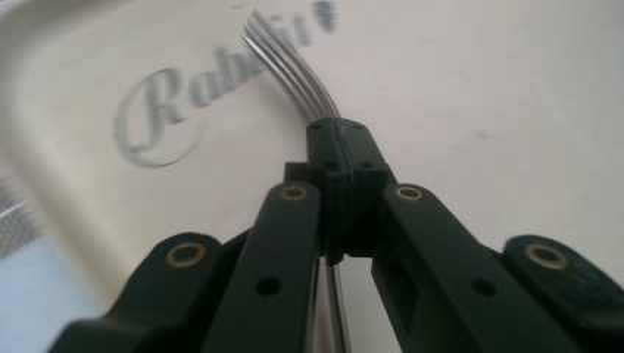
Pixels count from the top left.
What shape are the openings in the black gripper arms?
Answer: round
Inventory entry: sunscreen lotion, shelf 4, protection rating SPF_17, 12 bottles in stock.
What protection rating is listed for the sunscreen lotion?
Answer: The listed protection rating is SPF_17.
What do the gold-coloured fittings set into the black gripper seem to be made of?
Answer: They seem to be made of brass or a similar metal.
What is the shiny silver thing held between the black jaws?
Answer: a fork
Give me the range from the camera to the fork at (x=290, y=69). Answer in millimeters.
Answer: 128
